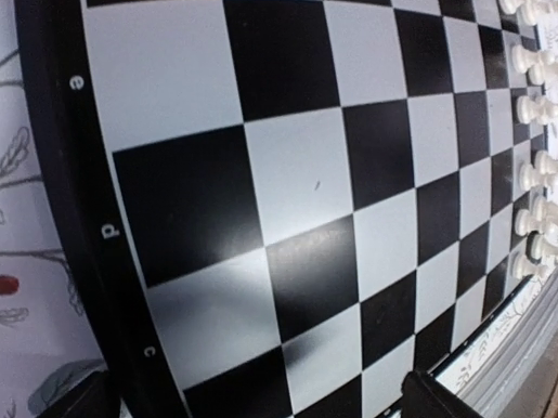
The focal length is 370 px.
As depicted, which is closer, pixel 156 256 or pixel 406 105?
pixel 156 256

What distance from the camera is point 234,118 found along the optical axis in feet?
0.273

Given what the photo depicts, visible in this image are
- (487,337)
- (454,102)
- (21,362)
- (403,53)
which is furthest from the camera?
(487,337)

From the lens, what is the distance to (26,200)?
0.074 meters

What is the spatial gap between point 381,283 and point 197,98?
0.086 meters

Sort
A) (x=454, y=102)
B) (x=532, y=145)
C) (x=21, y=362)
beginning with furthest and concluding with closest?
1. (x=532, y=145)
2. (x=454, y=102)
3. (x=21, y=362)

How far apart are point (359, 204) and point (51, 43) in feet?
0.301

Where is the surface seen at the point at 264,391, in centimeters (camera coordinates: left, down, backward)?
(0.4, 5.5, -10.3)

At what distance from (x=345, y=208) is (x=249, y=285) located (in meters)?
0.036

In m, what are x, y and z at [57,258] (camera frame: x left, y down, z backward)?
(0.055, 0.012, -0.081)

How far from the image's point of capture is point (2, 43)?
64mm

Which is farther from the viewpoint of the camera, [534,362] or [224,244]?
[534,362]

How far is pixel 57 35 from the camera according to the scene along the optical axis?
2.29 inches

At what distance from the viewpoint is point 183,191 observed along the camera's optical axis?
79 mm

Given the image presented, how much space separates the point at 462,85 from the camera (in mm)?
135

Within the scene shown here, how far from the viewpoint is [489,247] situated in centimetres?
17.1

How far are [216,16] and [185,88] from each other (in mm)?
19

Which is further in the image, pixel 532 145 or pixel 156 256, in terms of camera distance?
pixel 532 145

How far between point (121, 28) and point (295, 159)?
5.3 centimetres

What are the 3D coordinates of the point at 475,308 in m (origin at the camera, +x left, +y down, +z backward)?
(-0.105, 0.053, -0.174)

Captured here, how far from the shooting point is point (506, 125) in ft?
0.539

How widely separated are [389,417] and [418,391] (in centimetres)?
8.3

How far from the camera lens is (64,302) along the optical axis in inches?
3.26
